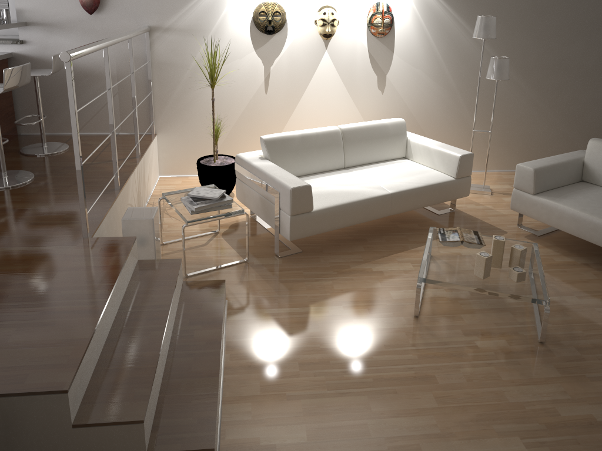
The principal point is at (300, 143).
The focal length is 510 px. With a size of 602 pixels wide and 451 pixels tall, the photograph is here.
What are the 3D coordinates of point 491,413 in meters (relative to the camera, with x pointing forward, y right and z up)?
(2.32, 0.86, -1.22)

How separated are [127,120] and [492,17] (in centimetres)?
355

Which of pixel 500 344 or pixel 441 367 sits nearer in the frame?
pixel 441 367

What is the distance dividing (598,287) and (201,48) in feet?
12.4

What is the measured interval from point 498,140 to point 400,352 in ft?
11.3

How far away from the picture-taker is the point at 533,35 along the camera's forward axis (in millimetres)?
5249

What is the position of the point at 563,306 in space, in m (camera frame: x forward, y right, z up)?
(3.16, 1.61, -1.00)

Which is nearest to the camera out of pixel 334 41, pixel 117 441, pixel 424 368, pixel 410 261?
pixel 117 441

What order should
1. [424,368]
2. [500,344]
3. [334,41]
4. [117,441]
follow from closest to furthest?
[117,441], [424,368], [500,344], [334,41]

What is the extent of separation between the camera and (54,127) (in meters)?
5.00

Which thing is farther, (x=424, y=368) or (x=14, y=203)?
(x=14, y=203)

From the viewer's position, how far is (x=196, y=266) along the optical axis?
3.53 meters

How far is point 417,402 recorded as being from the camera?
2.38 m

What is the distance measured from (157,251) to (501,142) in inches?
153

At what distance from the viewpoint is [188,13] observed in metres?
4.84

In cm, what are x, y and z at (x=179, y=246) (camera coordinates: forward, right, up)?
(380, -90, -76)

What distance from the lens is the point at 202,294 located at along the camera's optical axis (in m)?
2.93

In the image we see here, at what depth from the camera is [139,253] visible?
3.17 metres

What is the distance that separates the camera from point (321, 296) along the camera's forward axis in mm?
3200

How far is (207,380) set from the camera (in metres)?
2.27

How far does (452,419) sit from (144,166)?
10.4ft

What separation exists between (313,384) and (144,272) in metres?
1.09

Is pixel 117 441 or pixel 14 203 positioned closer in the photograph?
pixel 117 441
